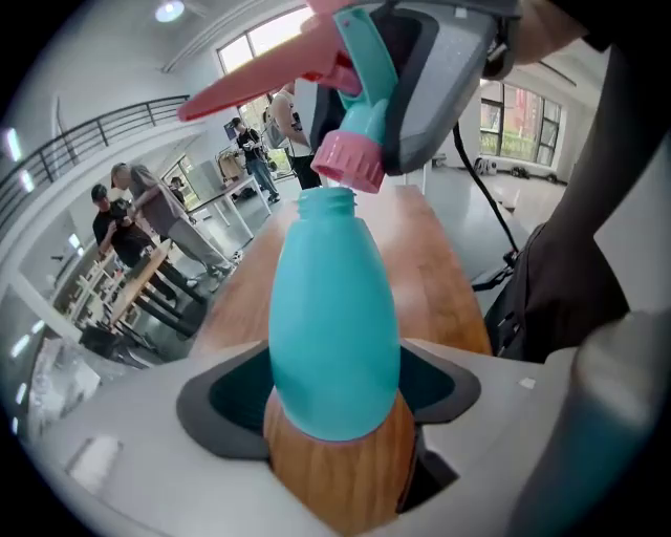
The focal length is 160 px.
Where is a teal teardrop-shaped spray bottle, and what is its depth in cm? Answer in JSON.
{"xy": [333, 328], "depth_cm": 5.4}
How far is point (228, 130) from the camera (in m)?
2.935
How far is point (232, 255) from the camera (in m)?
2.006
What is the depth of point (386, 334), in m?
0.061
